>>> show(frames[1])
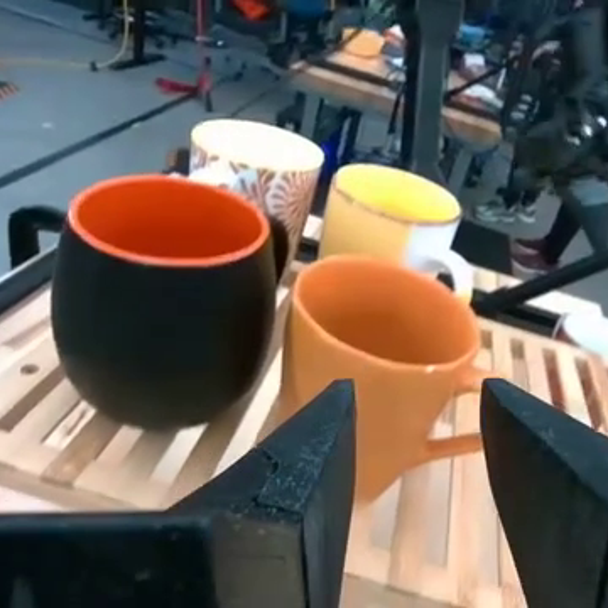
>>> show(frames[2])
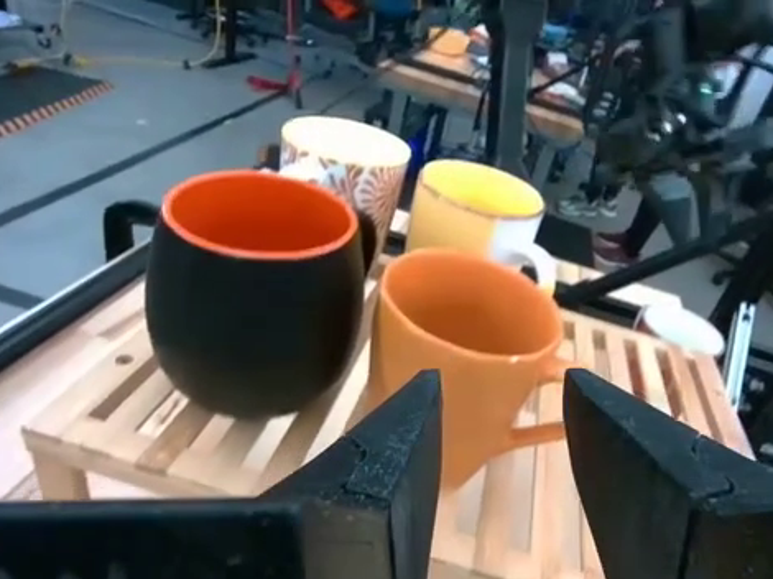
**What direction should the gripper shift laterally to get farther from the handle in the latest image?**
Left

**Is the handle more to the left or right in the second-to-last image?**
Right

